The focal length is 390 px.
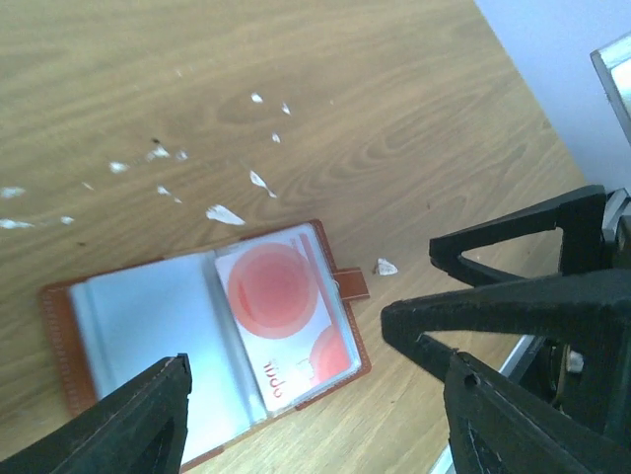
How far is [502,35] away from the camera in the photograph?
0.478 m

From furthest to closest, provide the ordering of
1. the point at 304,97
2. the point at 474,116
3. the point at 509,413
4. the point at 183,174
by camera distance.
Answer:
the point at 474,116, the point at 304,97, the point at 183,174, the point at 509,413

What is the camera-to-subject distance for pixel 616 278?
0.100 metres

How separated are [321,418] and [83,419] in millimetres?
182

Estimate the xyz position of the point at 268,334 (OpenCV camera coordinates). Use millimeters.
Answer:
(-25, 51, 211)

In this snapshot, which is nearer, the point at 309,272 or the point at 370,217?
the point at 309,272

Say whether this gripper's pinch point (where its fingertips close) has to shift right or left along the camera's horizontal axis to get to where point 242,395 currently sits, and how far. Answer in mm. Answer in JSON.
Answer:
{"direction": "left", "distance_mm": 38}

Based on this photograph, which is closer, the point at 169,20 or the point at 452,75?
the point at 169,20

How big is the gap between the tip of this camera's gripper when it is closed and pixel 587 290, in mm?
74

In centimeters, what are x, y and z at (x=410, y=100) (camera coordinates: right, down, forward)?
(8.6, -12.6, 34.4)

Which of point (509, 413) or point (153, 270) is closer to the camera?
point (509, 413)

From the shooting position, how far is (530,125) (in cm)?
43.3

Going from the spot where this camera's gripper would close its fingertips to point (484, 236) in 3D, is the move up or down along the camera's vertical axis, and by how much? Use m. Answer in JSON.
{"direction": "up", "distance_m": 0.036}

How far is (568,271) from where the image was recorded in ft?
0.581

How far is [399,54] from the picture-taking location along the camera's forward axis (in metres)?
0.355

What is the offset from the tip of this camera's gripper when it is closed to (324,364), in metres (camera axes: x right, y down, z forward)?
(0.005, 0.037, 0.127)

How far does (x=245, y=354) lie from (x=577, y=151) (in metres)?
0.509

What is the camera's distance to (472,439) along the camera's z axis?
0.268 feet

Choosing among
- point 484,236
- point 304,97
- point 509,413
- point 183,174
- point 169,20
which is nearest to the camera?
point 509,413

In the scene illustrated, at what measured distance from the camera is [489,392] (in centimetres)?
7.2

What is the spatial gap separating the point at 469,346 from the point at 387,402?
9.0 centimetres

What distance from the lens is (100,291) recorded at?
18.0 cm

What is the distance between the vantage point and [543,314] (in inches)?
4.05

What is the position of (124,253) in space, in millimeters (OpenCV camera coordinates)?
(-98, 6, 200)

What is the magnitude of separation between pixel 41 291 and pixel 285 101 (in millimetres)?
191

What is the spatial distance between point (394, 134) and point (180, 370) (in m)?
0.277

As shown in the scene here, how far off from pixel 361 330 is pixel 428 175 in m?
0.151
